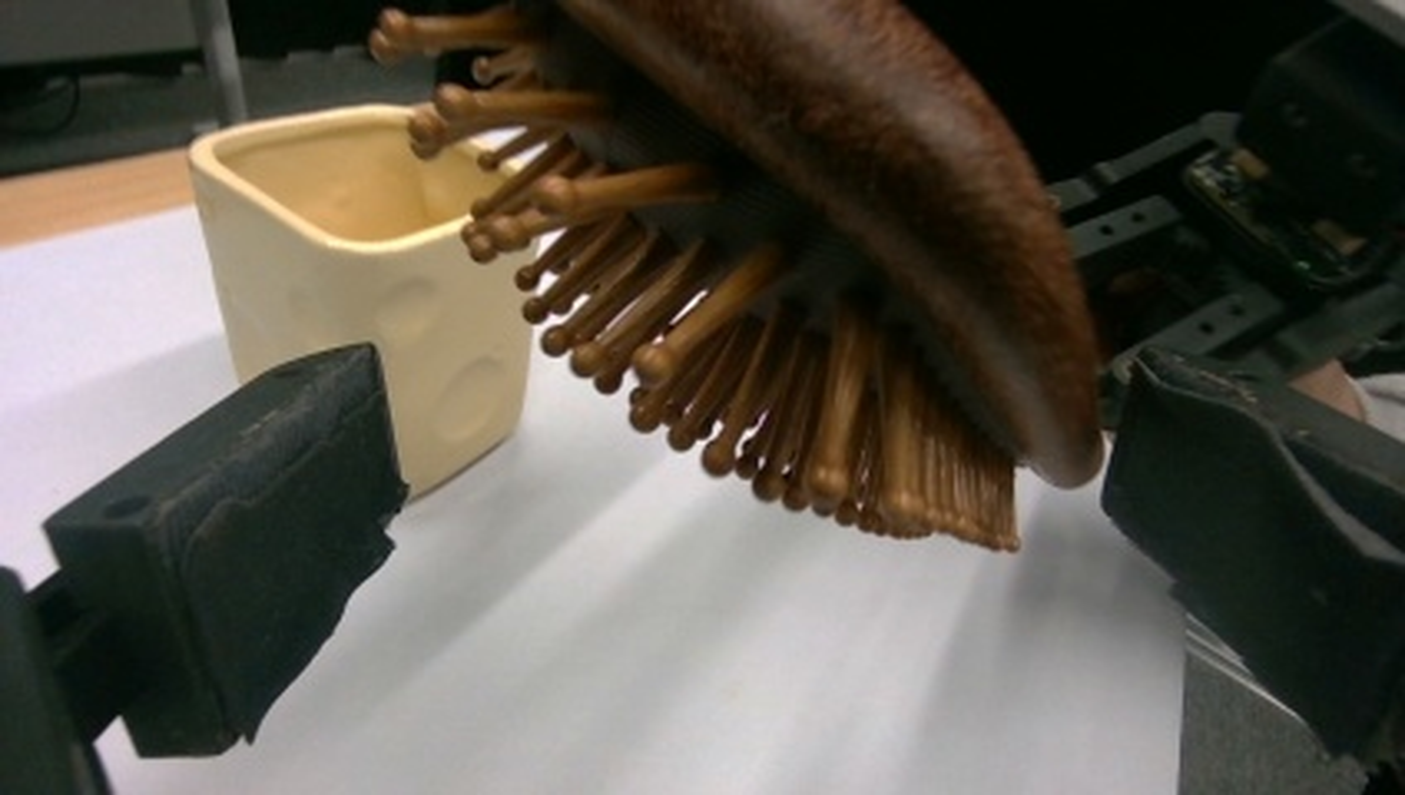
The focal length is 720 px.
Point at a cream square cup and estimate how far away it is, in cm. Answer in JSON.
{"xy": [425, 303], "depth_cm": 20.7}
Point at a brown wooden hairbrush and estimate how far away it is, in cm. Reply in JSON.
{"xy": [899, 356], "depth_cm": 9.5}
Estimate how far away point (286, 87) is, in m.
1.91
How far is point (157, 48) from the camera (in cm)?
141.0
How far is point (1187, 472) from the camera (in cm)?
7.6
